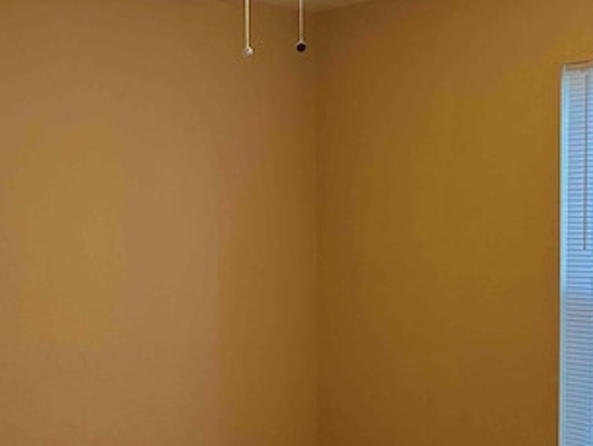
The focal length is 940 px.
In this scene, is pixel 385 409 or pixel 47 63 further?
pixel 385 409

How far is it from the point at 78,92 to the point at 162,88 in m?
0.39

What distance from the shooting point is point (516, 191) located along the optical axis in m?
3.61

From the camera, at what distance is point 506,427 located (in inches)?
144

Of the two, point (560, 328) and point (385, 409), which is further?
point (385, 409)

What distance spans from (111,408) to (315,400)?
113cm

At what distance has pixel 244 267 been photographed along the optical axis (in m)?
4.14

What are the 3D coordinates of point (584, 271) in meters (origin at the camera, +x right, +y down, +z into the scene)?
(1.05, 0.18, 3.47)

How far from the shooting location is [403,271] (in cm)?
403

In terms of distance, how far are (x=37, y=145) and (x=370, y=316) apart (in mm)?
1639

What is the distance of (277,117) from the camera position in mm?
4265

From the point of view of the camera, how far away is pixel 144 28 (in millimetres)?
3768

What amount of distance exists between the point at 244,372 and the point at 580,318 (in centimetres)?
147

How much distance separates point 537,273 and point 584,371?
0.40m

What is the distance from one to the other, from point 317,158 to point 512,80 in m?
1.09

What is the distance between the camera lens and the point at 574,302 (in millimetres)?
3498

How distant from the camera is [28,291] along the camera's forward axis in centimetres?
342

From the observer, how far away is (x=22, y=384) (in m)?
3.41

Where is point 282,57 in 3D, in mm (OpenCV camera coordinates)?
(-63, -747, 4294)

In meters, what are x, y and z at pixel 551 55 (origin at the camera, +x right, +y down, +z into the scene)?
(0.93, -0.61, 3.51)
